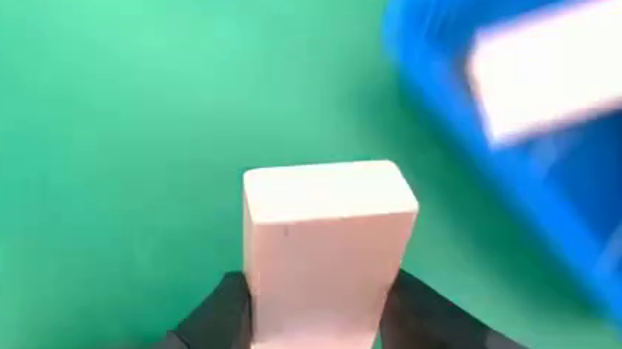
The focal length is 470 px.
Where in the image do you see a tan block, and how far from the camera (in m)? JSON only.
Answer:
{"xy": [326, 266], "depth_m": 0.089}

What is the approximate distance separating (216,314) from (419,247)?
0.370ft

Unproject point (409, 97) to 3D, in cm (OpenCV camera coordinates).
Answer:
(3.5, -2.7, 17.6)

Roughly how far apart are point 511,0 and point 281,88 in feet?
0.28

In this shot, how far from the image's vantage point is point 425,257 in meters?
0.17

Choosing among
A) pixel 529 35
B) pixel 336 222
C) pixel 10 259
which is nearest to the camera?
pixel 336 222

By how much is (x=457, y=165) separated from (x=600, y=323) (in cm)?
7.6

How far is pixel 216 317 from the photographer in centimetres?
7.6

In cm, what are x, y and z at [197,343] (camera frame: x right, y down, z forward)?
(-1.7, 2.5, 6.6)

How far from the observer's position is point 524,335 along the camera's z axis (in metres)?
0.17

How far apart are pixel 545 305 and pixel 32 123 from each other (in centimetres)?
20.4

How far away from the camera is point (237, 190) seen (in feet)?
0.57

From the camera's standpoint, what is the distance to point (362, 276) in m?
0.09

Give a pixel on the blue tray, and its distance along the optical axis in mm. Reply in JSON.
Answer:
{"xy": [567, 164], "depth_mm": 175}

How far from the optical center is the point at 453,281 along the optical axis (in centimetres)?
17.5

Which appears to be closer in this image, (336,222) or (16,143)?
(336,222)

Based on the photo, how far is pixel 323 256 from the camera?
8.7cm

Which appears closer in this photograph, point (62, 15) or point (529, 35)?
point (529, 35)

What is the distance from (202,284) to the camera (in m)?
0.17
